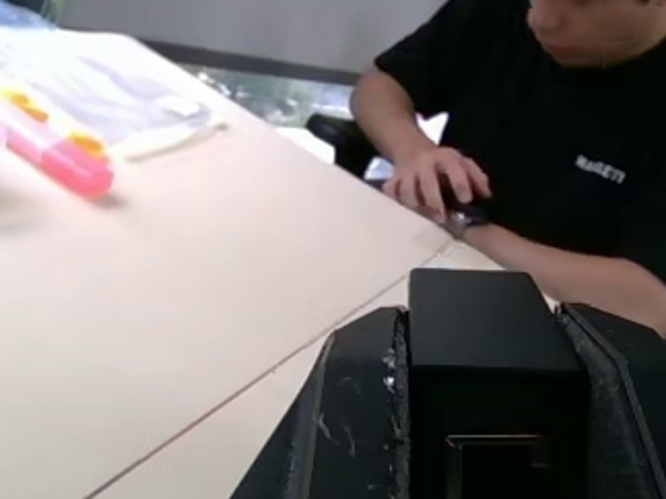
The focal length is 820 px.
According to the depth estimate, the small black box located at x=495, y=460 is 3.1 inches from the camera.
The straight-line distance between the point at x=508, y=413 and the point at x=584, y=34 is 34.2 inches.
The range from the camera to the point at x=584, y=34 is 34.3 inches.
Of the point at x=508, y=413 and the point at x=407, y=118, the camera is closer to the point at x=508, y=413.
